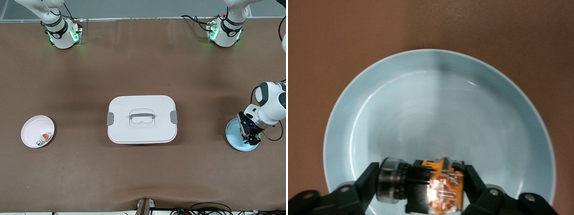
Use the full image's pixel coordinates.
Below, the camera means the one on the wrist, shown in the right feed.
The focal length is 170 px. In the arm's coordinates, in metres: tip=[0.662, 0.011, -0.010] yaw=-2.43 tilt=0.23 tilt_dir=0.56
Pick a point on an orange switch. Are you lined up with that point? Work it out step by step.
Orange switch: at (421, 185)
Spot straight below the gripper: (421, 175)
Offset right in the image ≈ 0.013 m
Offset up in the image ≈ 0.012 m, ignoring height (the point only appears below the landing spot because of the viewpoint)
Image right, in the arm's axes = (cos(yaw), sin(yaw)) = (cos(-2.43), sin(-2.43)) = (-0.757, -0.653)
Image up, in the arm's axes = (-sin(yaw), cos(yaw)) = (0.653, -0.757)
Move = offset right * image right + offset up * image up = 0.013 * (-0.757, -0.653) + 0.012 * (0.653, -0.757) = (-0.002, -0.018) m
New position = tip + move = (0.662, 0.011) + (-0.002, -0.018) = (0.660, -0.007) m
Length of the move = sqrt((-0.002)^2 + (-0.018)^2) = 0.018 m
Lined up (within 0.02 m)? 0.018 < 0.02, so yes
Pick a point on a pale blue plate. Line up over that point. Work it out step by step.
Pale blue plate: at (435, 102)
Spot straight below the gripper: (421, 175)
Offset right in the image ≈ 0.017 m
Offset up in the image ≈ 0.069 m
Image right, in the arm's axes = (cos(yaw), sin(yaw)) = (cos(-2.43), sin(-2.43)) = (-0.757, -0.653)
Image up, in the arm's axes = (-sin(yaw), cos(yaw)) = (0.653, -0.757)
Move = offset right * image right + offset up * image up = 0.017 * (-0.757, -0.653) + 0.069 * (0.653, -0.757) = (0.032, -0.063) m
New position = tip + move = (0.662, 0.011) + (0.032, -0.063) = (0.694, -0.052) m
Length of the move = sqrt(0.032^2 + (-0.063)^2) = 0.071 m
Lined up already (within 0.02 m)? 0.071 >= 0.02, so no
